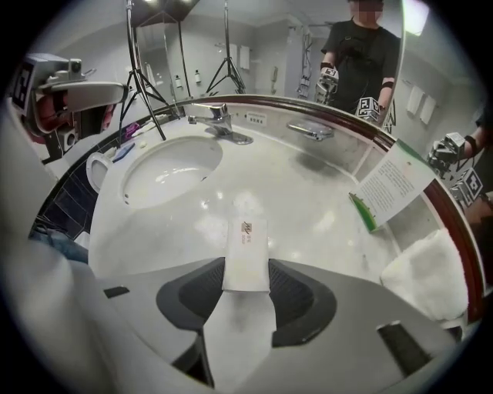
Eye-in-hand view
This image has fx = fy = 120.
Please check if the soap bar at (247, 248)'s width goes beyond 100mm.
No
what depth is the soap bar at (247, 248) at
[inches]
4.1in
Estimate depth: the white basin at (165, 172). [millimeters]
435mm
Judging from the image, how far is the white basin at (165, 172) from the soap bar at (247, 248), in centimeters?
51.7cm
